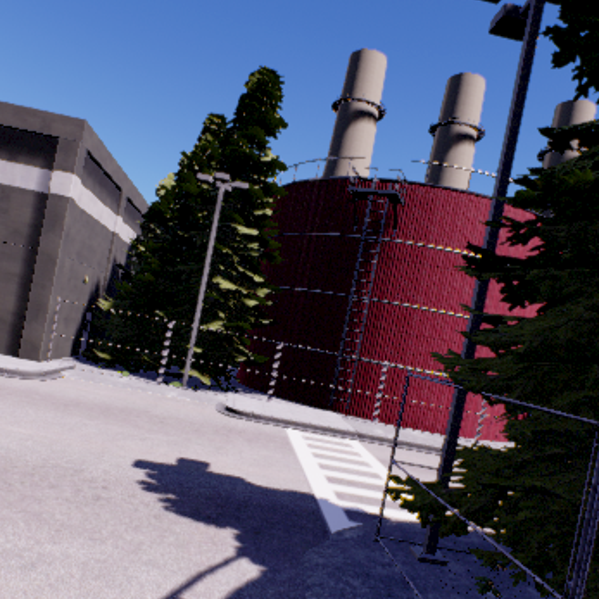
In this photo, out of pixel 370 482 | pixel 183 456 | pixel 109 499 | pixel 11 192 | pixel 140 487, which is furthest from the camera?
pixel 11 192

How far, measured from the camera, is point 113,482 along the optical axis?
34.2ft

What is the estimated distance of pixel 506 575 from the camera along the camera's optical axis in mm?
9259

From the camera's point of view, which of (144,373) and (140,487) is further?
(144,373)

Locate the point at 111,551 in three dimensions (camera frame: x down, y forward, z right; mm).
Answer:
(3552, 7408, -2648)

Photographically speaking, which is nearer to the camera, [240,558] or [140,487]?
[240,558]

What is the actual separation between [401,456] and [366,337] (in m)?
9.32

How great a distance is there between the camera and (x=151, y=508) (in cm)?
941

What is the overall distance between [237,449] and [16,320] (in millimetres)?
14437

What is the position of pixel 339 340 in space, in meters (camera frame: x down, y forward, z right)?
(2.23, 28.67, 2.03)

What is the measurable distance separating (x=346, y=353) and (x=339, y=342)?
25.9 inches

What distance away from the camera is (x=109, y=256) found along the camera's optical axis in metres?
33.5

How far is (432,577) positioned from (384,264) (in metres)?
21.0

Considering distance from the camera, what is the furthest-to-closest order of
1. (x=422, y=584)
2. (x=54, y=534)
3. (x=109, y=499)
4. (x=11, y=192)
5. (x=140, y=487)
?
(x=11, y=192), (x=140, y=487), (x=109, y=499), (x=422, y=584), (x=54, y=534)

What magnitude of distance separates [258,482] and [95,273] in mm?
22483

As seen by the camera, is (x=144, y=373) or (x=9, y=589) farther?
(x=144, y=373)

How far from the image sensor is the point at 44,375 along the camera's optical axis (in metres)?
21.6

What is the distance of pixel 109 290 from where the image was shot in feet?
116

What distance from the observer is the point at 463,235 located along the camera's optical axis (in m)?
28.4

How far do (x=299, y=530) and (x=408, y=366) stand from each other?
17743 millimetres

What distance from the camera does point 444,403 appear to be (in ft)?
91.5

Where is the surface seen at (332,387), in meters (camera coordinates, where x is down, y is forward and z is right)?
(4.57, 27.99, 1.65)

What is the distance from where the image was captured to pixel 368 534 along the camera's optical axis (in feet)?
32.9
